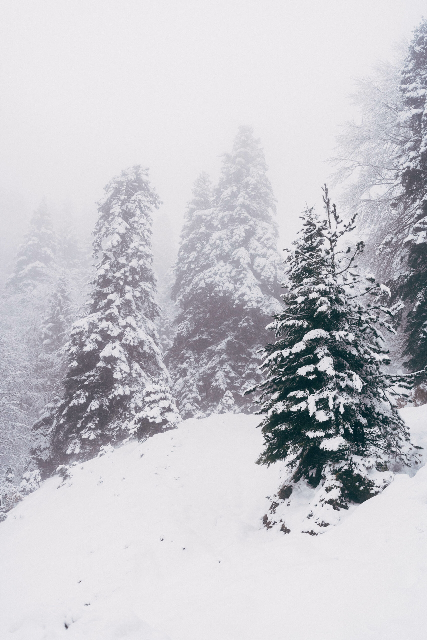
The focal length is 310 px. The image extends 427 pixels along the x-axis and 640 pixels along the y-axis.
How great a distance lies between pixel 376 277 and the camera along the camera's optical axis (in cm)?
1217

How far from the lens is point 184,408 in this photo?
1711 centimetres

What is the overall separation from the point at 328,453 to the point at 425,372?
4.68m

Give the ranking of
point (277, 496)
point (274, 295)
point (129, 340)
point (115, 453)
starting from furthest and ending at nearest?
point (274, 295)
point (129, 340)
point (115, 453)
point (277, 496)

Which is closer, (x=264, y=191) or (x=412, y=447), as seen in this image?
(x=412, y=447)

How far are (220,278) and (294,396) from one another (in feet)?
46.8

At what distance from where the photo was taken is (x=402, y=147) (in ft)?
33.9

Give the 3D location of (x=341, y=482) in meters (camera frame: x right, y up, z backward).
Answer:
(2.04, -2.59, -4.91)

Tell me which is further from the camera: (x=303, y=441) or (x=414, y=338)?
(x=414, y=338)

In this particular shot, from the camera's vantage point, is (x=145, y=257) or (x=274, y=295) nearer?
(x=145, y=257)

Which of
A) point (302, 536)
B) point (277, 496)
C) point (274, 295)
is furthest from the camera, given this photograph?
point (274, 295)

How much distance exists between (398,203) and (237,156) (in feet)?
52.1

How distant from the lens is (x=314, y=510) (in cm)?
481

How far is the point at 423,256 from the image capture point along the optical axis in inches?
347

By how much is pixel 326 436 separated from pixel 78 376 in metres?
10.9

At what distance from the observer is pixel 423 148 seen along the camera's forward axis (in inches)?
351

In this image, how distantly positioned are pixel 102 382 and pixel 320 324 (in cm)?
1010

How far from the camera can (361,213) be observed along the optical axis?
12.9 m

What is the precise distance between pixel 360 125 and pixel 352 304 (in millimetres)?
12281

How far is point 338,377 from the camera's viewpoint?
218 inches

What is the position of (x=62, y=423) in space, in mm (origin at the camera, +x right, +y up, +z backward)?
(-6172, -4239, -12594)

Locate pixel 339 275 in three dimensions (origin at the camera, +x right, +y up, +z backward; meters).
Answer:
(2.79, 0.98, -6.81)

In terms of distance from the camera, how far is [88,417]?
12.4 meters
